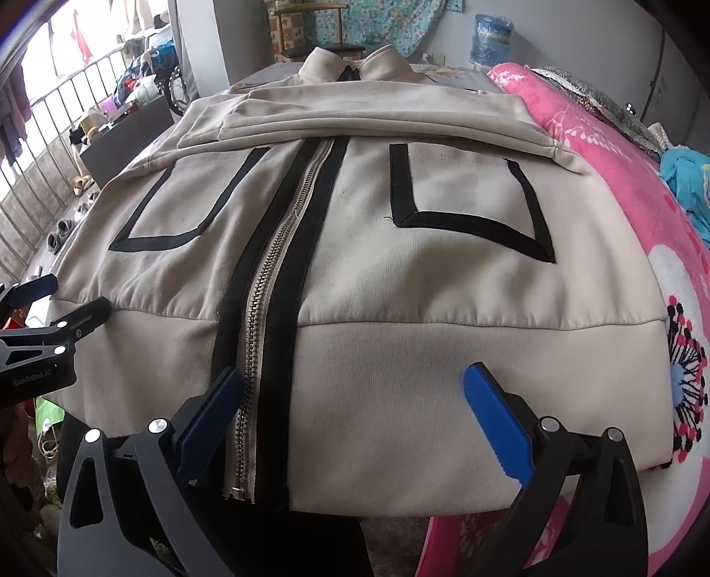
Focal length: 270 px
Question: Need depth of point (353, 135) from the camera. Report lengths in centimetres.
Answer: 22.2 cm

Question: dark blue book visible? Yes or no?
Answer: No

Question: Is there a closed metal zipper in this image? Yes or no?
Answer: Yes

